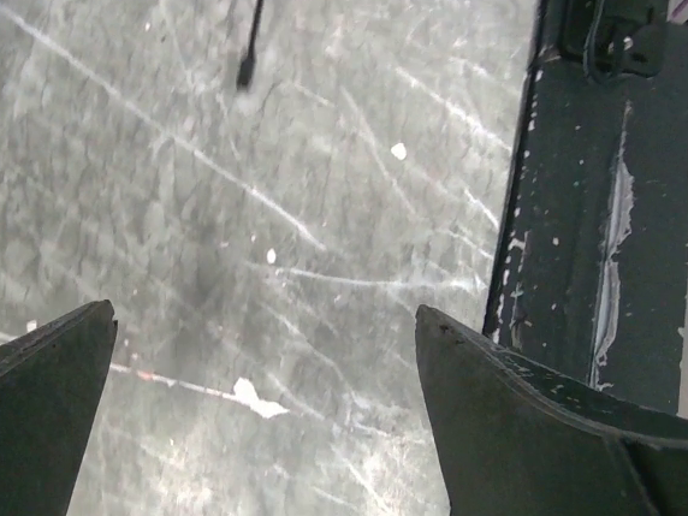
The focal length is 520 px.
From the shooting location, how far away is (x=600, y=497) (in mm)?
67

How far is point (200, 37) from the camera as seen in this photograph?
12.90 inches

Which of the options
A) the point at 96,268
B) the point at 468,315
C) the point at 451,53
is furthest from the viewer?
the point at 451,53

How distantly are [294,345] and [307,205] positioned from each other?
8.5 cm

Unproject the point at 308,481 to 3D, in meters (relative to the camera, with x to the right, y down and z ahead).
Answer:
(-0.020, 0.124, 0.288)

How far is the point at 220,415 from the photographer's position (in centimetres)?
28.6

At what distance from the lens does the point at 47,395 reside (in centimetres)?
10.1

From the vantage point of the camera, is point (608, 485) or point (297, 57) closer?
point (608, 485)

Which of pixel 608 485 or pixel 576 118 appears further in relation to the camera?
pixel 576 118

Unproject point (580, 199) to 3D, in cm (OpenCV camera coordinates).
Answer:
(15.0, -3.8, 35.2)

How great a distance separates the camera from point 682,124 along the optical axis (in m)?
0.373

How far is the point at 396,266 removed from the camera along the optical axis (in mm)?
321

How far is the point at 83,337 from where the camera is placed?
12.0 centimetres

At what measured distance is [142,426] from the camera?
27.7cm

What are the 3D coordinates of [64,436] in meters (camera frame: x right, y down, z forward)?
(-0.063, 0.040, 0.110)

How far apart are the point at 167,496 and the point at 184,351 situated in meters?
0.078

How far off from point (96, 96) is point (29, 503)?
0.277m

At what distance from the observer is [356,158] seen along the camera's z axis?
0.331 metres

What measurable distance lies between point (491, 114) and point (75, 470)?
1.052ft

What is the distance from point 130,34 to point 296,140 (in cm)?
12.9

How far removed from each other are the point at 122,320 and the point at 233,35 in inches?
7.71

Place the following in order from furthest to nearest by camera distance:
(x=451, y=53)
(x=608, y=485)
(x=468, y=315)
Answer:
(x=451, y=53)
(x=468, y=315)
(x=608, y=485)

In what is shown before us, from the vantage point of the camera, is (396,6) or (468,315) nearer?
(468,315)
